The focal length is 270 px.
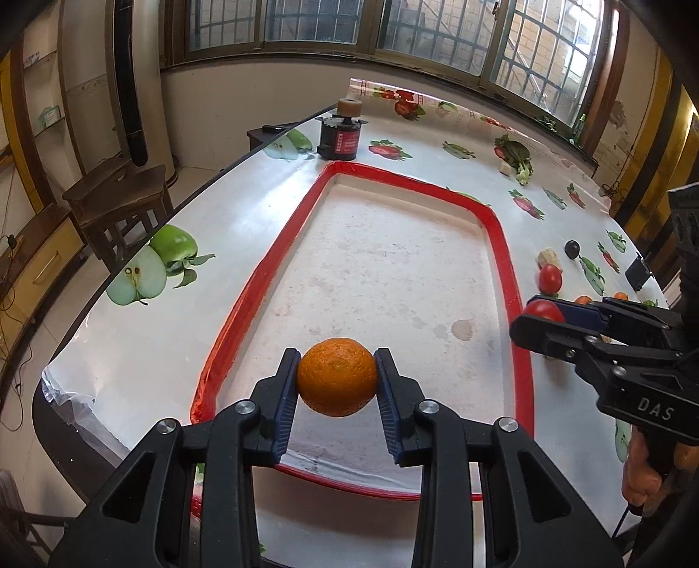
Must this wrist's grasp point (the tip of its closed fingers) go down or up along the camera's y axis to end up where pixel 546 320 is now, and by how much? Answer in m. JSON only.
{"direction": "up", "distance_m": 0.018}

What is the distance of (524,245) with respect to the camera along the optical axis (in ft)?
0.964

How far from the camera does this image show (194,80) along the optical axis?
117.0 centimetres

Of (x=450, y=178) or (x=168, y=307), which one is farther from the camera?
(x=450, y=178)

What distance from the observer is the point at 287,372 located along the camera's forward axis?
3.92 inches

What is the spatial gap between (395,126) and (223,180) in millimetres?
435

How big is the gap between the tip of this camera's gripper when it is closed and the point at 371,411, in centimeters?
5.4

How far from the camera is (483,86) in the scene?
0.923 meters

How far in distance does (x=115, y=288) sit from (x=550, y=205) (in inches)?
27.57

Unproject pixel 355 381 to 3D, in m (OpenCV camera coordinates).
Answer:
(0.008, 0.037, 0.099)

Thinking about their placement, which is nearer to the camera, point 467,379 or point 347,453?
point 347,453

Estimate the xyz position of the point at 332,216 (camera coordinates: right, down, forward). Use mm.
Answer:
(-3, -72, 270)

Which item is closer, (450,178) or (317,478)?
(317,478)

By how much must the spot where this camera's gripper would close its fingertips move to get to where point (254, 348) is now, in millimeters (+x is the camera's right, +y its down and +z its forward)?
(-54, 6, 41)

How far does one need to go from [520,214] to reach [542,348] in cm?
34.3

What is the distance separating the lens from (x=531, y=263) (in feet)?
0.893

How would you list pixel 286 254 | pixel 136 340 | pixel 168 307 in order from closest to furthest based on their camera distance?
1. pixel 136 340
2. pixel 168 307
3. pixel 286 254

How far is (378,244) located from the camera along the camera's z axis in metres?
0.249

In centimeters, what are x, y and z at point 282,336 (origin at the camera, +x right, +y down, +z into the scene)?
(-3.6, 3.4, 18.0)

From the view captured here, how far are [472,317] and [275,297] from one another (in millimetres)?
163

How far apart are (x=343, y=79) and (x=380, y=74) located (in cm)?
19.3

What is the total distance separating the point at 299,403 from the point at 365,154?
0.373 metres

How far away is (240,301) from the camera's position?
0.522ft

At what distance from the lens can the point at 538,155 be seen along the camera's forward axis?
1.610 feet

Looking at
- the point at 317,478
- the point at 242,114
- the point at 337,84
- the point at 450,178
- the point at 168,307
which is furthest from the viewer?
the point at 242,114

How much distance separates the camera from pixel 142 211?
2.522ft

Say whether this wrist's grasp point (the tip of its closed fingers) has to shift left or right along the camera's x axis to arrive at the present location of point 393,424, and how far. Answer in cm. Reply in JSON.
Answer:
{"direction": "right", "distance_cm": 1.9}
